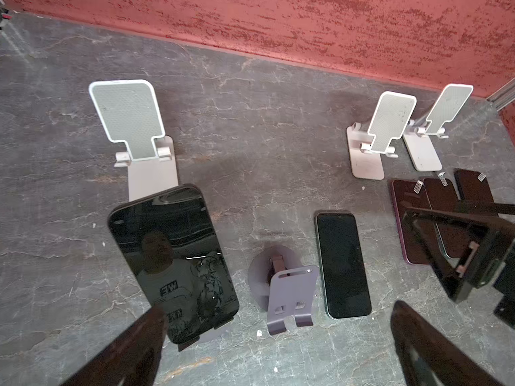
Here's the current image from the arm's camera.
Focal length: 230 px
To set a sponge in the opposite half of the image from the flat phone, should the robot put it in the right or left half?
left

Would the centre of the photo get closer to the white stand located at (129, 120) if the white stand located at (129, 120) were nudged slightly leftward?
no

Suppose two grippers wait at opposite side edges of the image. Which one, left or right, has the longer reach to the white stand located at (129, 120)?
right

